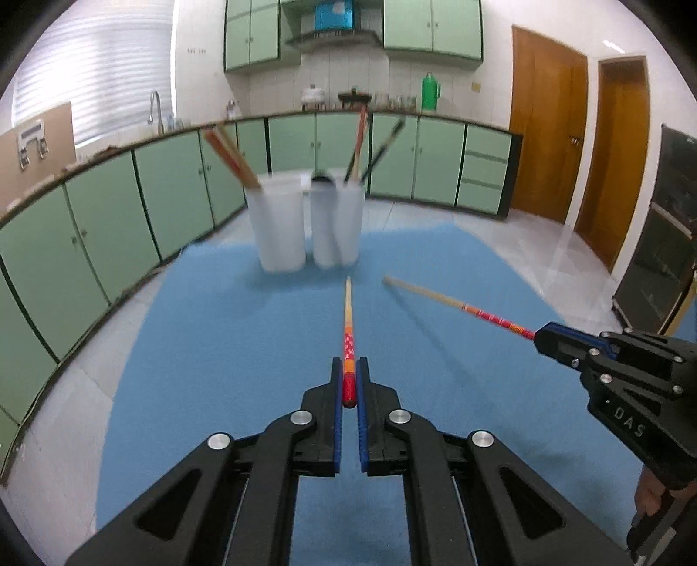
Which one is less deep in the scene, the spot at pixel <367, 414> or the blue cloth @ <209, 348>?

The spot at pixel <367, 414> is in front.

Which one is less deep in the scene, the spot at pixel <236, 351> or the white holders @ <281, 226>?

The spot at pixel <236, 351> is in front.

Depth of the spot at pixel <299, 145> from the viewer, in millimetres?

Roughly 2010 mm from the viewpoint.

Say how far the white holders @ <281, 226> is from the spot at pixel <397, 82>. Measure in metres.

I get 2.485 m.

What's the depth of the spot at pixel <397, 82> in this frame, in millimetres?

It's 1847 mm away.

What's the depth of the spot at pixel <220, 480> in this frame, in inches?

The spot at pixel <220, 480> sits about 1.9 in away.

